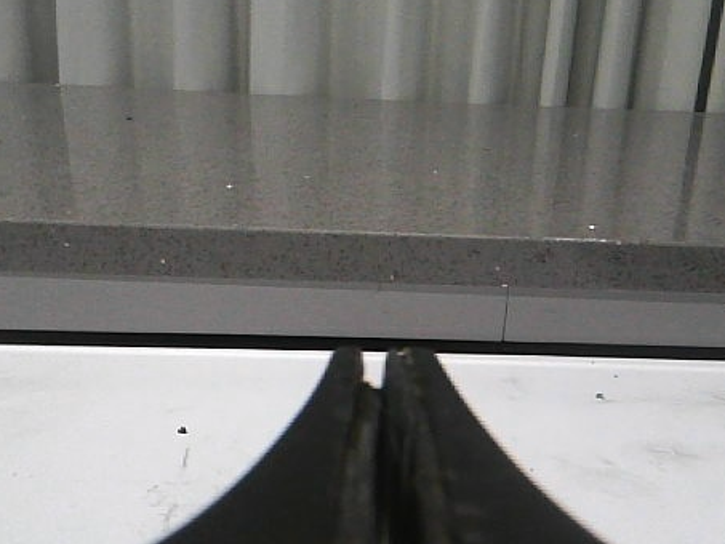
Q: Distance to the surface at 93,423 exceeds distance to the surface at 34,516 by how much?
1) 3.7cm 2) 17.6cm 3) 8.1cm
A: 3
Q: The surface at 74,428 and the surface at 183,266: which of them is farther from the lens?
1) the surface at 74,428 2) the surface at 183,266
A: 2
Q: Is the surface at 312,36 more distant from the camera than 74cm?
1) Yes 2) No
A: 1
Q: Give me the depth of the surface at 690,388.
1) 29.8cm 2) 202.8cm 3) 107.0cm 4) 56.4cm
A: 4
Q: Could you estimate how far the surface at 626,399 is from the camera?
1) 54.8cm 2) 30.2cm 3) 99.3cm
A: 1
